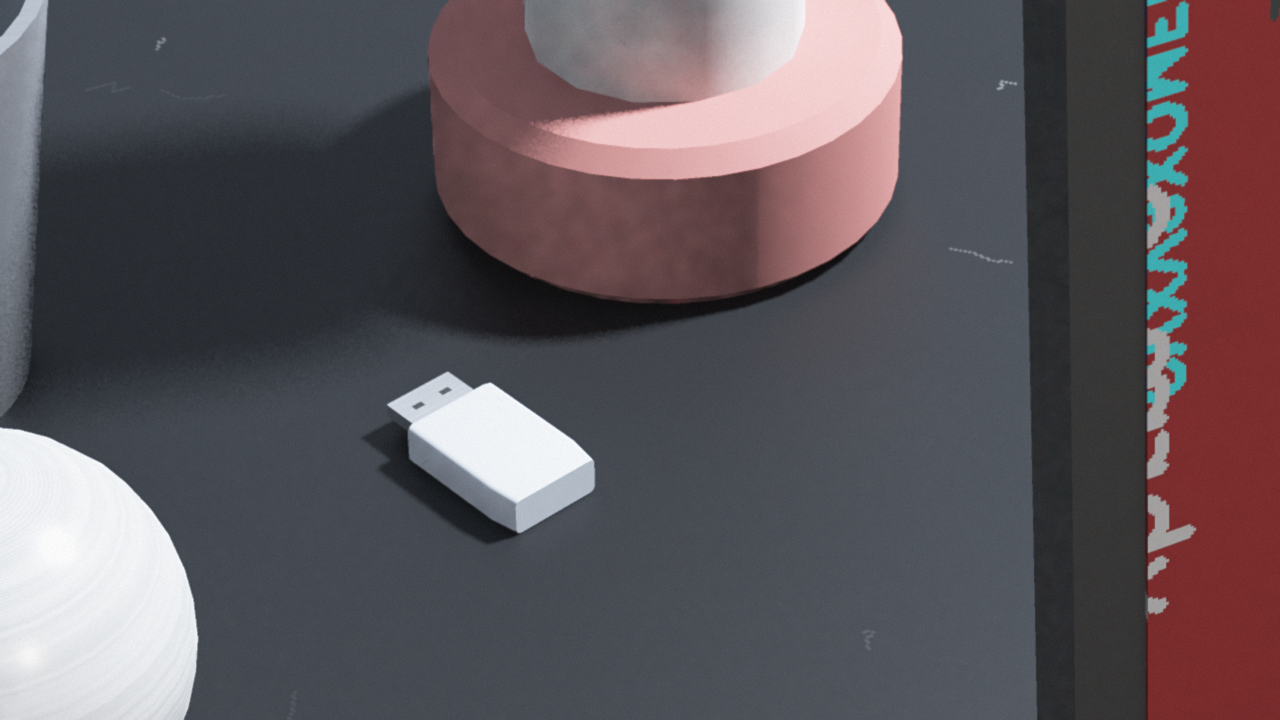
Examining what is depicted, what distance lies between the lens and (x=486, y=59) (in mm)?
674

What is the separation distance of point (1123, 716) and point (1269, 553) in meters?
0.024

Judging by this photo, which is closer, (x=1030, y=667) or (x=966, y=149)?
(x=1030, y=667)

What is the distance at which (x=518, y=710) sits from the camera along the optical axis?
58.4cm

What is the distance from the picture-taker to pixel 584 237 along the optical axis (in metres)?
0.660

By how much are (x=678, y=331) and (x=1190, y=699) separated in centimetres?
27.7

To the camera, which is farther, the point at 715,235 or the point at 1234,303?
the point at 715,235

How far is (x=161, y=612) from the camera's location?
53.5cm

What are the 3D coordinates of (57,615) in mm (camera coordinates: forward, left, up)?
(520, 84, -37)

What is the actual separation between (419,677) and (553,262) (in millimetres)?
106

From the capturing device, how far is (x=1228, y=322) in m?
0.373

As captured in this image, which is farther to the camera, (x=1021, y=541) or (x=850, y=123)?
(x=850, y=123)

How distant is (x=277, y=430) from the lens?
25.29 inches

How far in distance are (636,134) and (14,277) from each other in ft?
0.377

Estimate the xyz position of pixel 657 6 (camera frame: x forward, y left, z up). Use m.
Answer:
(0.649, -0.003, 0.064)

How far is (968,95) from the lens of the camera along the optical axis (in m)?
0.725

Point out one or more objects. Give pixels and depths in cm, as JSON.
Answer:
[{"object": "plug", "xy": [492, 451], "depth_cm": 62.4}]

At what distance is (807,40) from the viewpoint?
0.678 m
